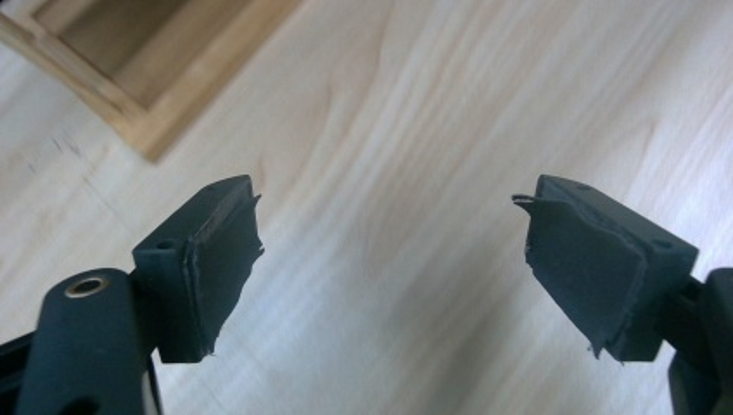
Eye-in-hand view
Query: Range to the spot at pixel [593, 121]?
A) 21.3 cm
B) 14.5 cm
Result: B)
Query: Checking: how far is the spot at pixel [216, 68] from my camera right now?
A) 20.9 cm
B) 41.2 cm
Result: A)
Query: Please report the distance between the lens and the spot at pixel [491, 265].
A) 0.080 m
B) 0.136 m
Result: B)
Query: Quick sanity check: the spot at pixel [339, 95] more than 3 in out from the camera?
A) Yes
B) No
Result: A)
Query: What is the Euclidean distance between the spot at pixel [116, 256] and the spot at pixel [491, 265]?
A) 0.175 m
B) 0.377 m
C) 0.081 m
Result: A)
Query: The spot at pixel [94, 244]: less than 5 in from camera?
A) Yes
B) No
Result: B)
